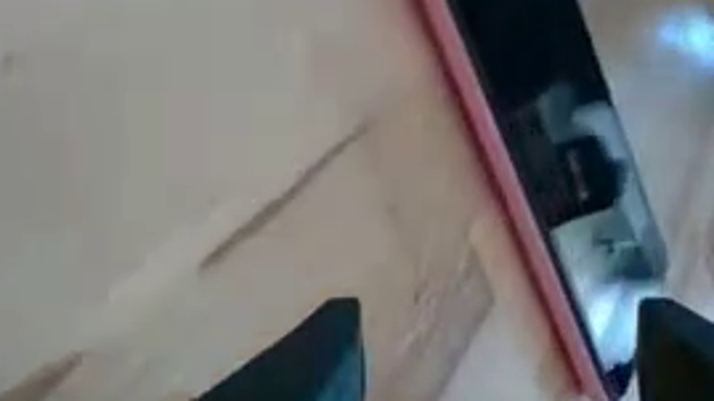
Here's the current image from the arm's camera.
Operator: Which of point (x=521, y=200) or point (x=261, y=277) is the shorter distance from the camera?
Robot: The closer one is point (x=261, y=277).
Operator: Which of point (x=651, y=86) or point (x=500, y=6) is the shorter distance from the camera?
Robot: The closer one is point (x=500, y=6).
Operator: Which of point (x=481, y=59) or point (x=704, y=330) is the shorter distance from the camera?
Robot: The closer one is point (x=704, y=330).
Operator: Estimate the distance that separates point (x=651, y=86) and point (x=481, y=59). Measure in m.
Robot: ~0.122 meters
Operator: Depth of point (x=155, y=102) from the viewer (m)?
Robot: Maybe 0.124 meters.
